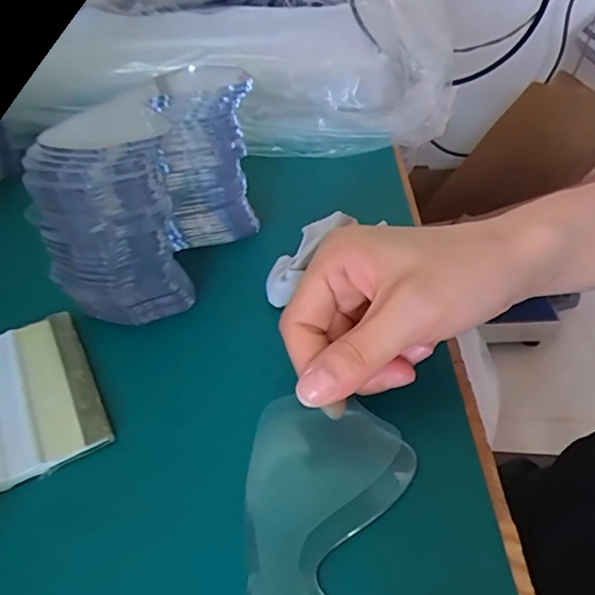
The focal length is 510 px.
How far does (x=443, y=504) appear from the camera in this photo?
7.82 inches

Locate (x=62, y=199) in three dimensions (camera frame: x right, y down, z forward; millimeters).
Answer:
(-111, -46, 239)

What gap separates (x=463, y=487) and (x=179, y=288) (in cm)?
17.2

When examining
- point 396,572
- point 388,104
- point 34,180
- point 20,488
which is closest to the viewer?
point 396,572

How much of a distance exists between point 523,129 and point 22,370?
1.085 m

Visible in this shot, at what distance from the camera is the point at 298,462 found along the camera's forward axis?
0.787ft

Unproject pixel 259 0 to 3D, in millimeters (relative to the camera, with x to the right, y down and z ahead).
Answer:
(-61, -474, 808)

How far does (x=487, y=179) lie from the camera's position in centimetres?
107.7

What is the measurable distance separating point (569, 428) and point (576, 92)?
74.9 cm

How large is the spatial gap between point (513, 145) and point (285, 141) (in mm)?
800

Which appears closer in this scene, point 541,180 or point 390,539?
point 390,539

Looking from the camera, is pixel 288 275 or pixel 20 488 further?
pixel 288 275

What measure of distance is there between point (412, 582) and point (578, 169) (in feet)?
3.993

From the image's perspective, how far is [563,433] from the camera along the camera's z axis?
117.2 centimetres

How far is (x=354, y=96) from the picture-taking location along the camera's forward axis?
478 mm

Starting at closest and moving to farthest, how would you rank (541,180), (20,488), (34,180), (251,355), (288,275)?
(20,488)
(34,180)
(288,275)
(251,355)
(541,180)

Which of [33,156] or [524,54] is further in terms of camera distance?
[524,54]

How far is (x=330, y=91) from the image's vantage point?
476mm

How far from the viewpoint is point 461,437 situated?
22.5cm

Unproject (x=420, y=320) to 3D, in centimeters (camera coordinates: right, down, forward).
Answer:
(4.8, 0.9, 19.6)

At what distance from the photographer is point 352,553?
0.182 m

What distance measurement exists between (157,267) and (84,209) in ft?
0.150

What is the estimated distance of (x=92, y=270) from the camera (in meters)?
0.259
